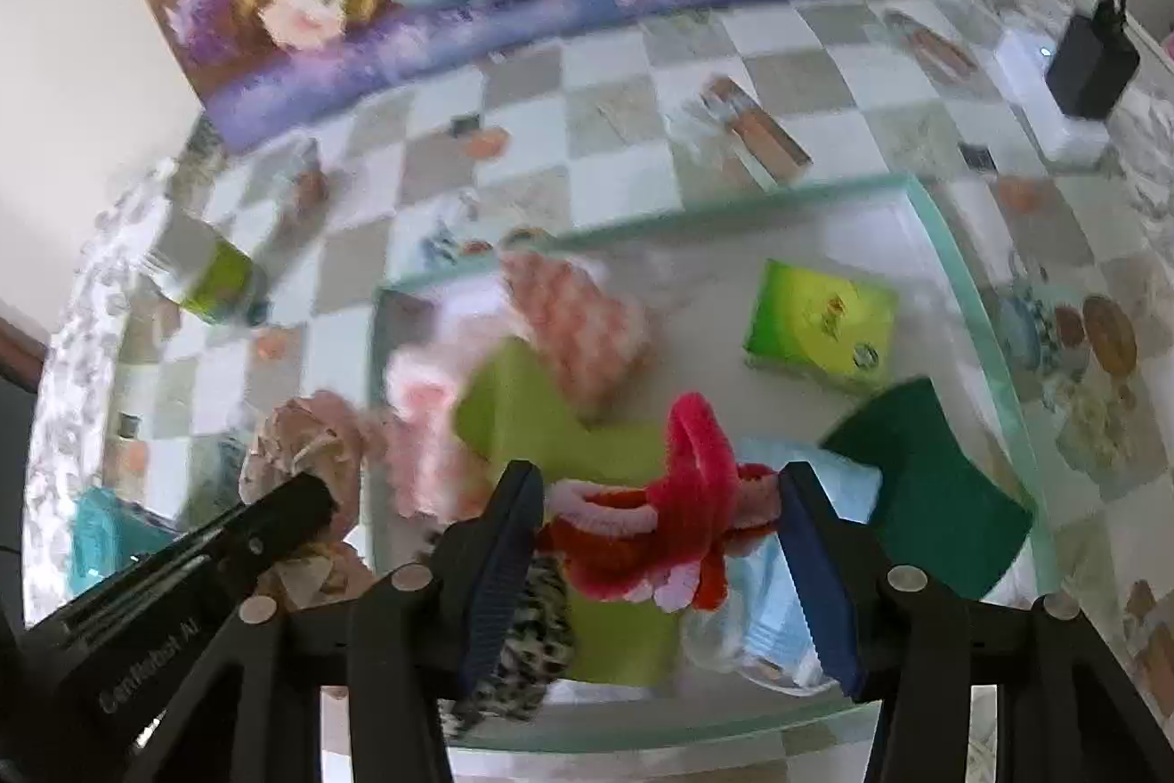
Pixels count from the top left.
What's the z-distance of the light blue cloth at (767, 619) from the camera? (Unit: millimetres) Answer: 165 millimetres
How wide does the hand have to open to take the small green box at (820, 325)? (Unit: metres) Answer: 0.063 metres
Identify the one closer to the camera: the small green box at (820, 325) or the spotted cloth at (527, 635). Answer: the spotted cloth
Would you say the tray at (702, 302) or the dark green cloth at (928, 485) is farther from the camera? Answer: the tray
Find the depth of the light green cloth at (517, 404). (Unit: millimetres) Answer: 185 millimetres
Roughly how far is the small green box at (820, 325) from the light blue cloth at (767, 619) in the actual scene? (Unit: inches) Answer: 4.8 inches
